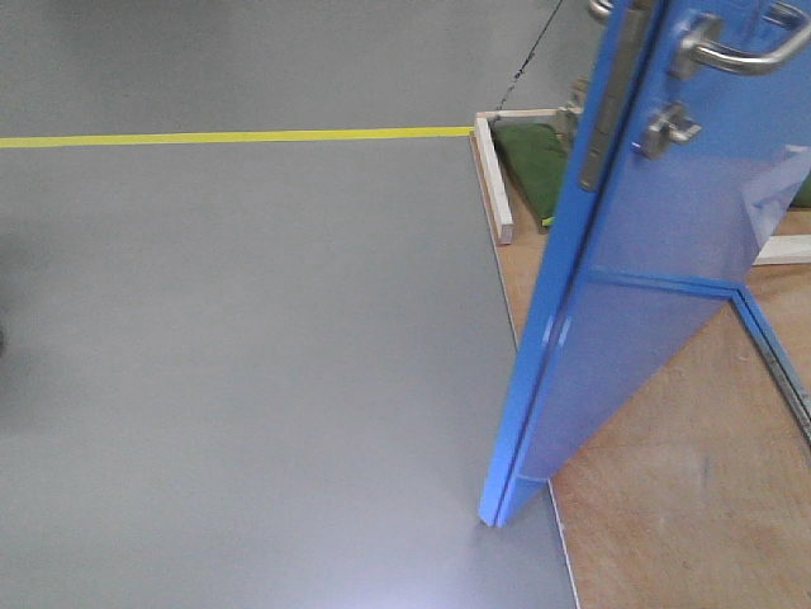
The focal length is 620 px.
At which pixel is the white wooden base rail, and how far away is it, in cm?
(778, 249), 170.6 cm
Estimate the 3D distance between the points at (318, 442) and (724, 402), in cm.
93.6
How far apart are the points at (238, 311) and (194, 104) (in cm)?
107.1
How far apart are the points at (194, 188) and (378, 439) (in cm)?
112.9
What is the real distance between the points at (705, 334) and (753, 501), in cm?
44.6
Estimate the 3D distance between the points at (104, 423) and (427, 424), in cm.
75.7
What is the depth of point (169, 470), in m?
1.389
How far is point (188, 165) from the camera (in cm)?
207.5
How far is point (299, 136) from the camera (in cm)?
214.8
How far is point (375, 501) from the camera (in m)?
1.326
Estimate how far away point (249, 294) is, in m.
1.685
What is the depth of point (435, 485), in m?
1.350
